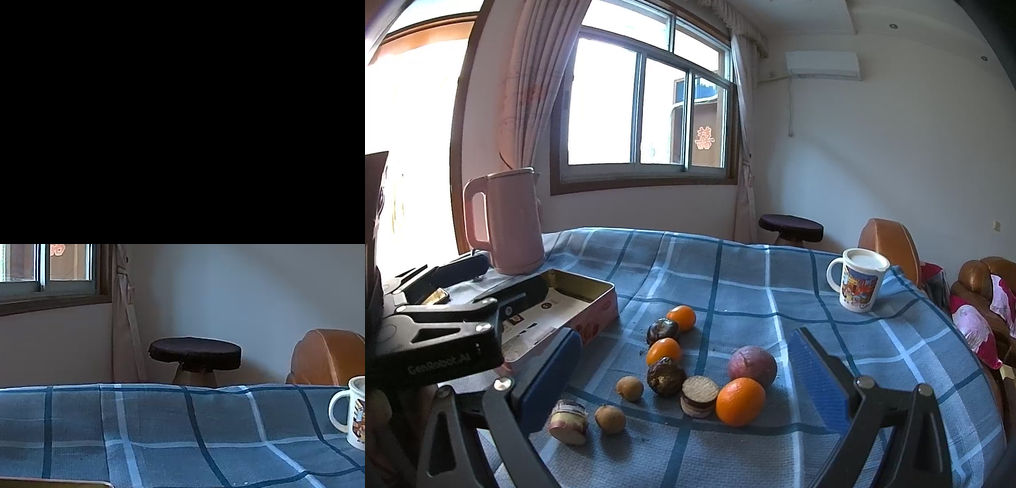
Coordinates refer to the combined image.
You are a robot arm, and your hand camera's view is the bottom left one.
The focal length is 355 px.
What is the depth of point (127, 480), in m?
0.393
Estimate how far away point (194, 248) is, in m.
2.469
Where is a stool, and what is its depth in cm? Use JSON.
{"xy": [194, 353], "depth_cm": 217.5}
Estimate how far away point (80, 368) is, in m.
2.269
